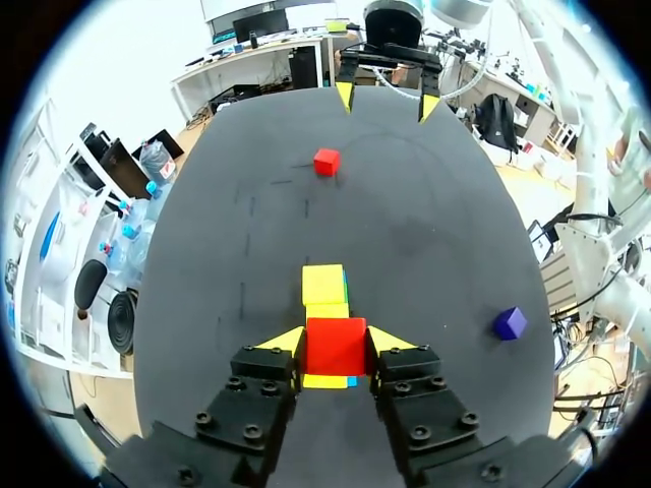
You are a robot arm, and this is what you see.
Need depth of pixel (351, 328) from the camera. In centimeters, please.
about 10.2 centimeters
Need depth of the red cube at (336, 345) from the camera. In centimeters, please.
about 9.8 centimeters
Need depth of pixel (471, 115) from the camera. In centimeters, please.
about 129.6 centimeters
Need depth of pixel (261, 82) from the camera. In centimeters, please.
about 215.8 centimeters
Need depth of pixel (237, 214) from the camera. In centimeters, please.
about 30.1 centimeters
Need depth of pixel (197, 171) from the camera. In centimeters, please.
about 35.8 centimeters
